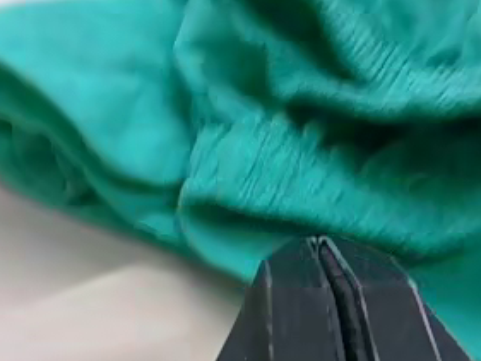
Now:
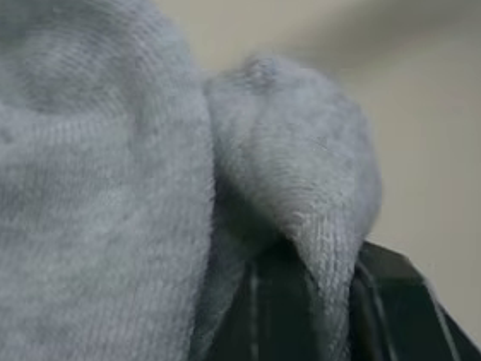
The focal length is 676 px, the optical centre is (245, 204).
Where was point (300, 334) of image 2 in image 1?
on the gripper
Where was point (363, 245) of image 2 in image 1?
on the gripper
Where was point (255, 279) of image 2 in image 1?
on the gripper
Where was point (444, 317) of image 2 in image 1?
on the gripper
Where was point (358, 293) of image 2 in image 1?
on the gripper
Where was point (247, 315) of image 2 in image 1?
on the gripper
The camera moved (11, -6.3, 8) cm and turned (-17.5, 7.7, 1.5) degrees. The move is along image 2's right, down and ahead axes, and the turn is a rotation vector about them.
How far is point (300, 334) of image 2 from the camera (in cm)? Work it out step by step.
Same point in image 1: it moves with the camera, so can't triangulate
Depth by eye ≈ 6.6 cm
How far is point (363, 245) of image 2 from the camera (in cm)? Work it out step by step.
Same point in image 1: it moves with the camera, so can't triangulate
Depth by eye ≈ 8.2 cm
